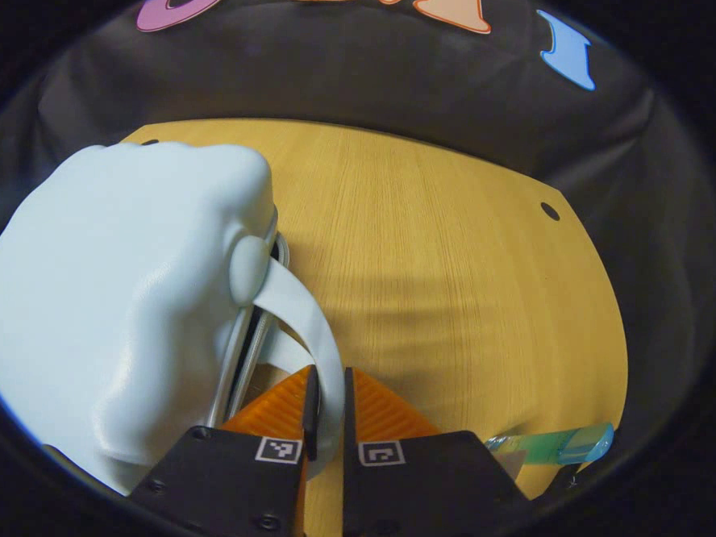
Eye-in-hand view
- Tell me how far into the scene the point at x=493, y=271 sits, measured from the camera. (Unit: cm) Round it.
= 33
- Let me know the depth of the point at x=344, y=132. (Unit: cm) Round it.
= 47
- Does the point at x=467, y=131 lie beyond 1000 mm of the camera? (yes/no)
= no
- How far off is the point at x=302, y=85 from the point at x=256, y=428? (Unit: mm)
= 551
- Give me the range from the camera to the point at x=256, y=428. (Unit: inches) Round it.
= 3
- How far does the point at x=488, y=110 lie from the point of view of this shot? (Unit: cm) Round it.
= 38
